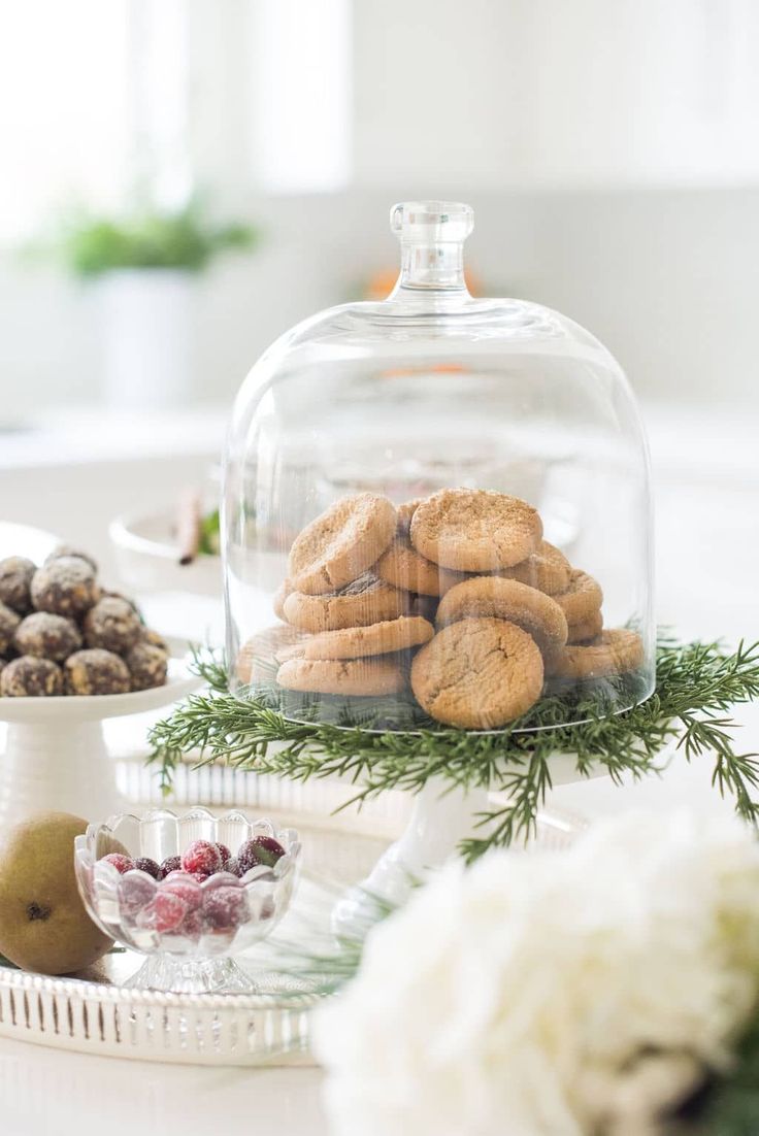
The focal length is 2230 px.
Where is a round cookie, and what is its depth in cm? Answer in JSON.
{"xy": [477, 674], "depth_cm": 100.0}
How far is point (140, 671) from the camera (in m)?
1.220
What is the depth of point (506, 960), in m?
0.729
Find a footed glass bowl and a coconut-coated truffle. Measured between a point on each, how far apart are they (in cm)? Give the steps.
Footed glass bowl: at (186, 897), depth ≈ 101.2 cm
Coconut-coated truffle: at (65, 587), depth ≈ 121.0 cm
Difference across the image ≈ 16.2 cm
Depth difference = 121.0 − 101.2 = 19.8 cm
Distance = √(difference across the image² + depth difference²) = √(16.2² + 19.8²) = 25.6 cm
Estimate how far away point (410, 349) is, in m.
1.136
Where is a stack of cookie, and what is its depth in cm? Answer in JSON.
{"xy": [435, 609], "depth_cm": 102.6}
